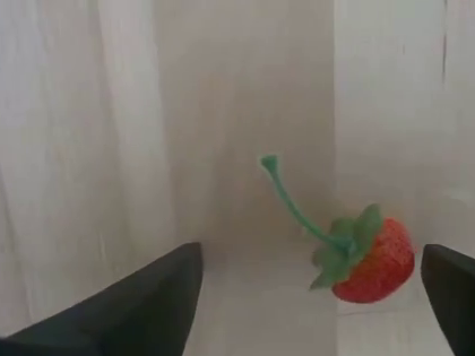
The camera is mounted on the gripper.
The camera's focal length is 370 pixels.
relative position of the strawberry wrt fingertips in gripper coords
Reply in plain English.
In gripper coordinates, the offset from the fingertips to the strawberry is 0.6 in right, 0.3 in up and 0.3 in back.

